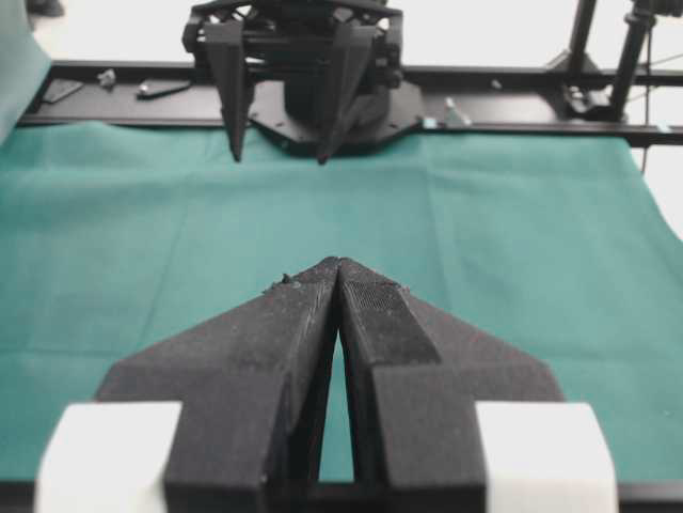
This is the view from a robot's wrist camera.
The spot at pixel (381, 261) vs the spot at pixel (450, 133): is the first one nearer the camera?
Yes.
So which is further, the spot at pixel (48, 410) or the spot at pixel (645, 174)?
The spot at pixel (645, 174).
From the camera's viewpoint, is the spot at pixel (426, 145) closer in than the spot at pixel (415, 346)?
No.
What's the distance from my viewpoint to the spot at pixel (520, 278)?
Approx. 52.2 cm.
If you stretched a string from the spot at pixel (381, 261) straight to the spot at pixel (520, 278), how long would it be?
Approx. 10.7 cm.
